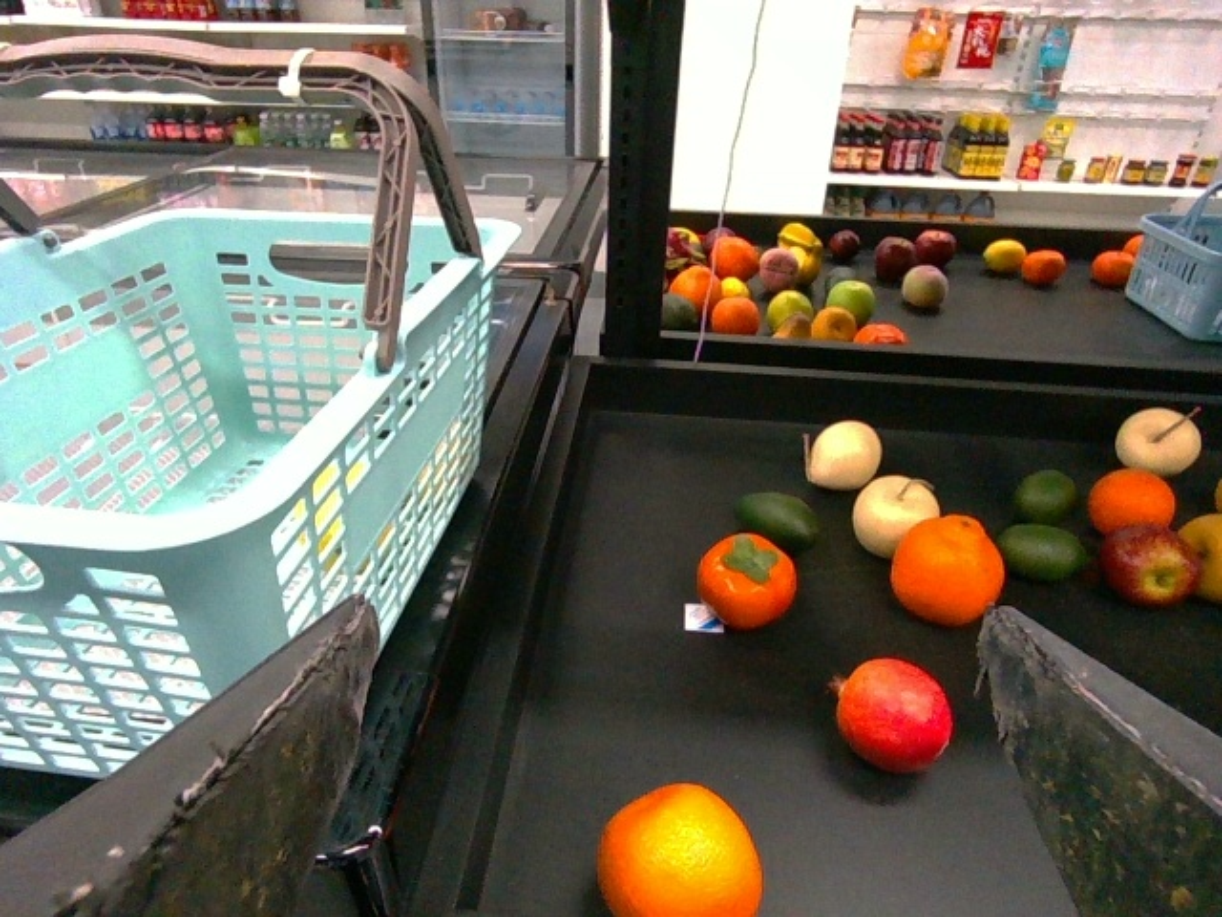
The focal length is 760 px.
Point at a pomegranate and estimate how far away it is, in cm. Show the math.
Location: (892, 707)
Edge pixels: (846, 739), (942, 691)
Size in the image = √((942 − 846)² + (739 − 691)²) = 107 px
Physical size ≈ 7.6 cm
Distance = focal length × physical size / size in the image = 760 × 7.6 / 107 = 54.0 cm
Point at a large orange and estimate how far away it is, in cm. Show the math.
Location: (676, 851)
Edge pixels: (598, 850), (755, 850)
Size in the image = 755 − 598 = 157 px
Physical size ≈ 9.3 cm
Distance = focal length × physical size / size in the image = 760 × 9.3 / 157 = 45.0 cm
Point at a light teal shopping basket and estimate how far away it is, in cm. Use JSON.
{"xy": [218, 469], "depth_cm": 58.8}
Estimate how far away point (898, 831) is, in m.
0.520
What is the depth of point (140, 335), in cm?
51.7
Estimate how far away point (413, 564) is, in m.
0.460
